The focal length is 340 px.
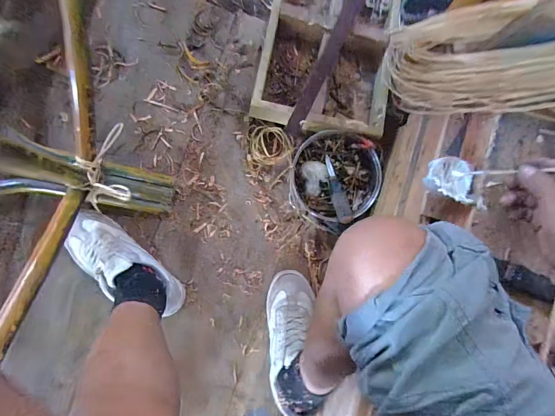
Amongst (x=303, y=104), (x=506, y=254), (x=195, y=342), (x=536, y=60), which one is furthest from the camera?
(x=195, y=342)

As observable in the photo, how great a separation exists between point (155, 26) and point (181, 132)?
214mm

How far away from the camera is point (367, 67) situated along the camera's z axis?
70.1cm

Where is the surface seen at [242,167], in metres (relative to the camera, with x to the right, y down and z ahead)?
(-0.071, -0.081, 0.682)

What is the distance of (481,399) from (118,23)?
2.624 ft

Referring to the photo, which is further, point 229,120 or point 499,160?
point 229,120

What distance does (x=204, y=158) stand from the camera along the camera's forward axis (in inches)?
26.56

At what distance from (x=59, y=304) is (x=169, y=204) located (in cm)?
26.8

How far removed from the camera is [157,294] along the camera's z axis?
0.57 metres

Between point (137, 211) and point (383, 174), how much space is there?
0.48 m

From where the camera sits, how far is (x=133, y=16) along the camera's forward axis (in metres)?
0.66

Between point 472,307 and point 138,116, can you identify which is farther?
point 138,116

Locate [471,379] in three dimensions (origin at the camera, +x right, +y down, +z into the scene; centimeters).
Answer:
(16.5, 14.6, 28.7)

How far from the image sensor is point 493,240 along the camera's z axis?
16.38 inches

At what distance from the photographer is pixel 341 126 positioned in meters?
0.63

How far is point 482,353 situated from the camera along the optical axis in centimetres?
29.6

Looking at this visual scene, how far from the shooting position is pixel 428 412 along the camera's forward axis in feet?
1.02

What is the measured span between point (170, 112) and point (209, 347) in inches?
18.36

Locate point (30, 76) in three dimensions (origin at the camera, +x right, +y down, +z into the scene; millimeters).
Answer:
(-445, -238, 609)

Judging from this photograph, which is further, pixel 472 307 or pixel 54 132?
pixel 54 132

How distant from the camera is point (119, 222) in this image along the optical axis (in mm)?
662

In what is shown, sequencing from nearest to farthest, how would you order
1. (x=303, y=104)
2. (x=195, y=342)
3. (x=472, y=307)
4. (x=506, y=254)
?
(x=472, y=307) < (x=506, y=254) < (x=303, y=104) < (x=195, y=342)

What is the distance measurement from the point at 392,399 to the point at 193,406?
0.47 meters
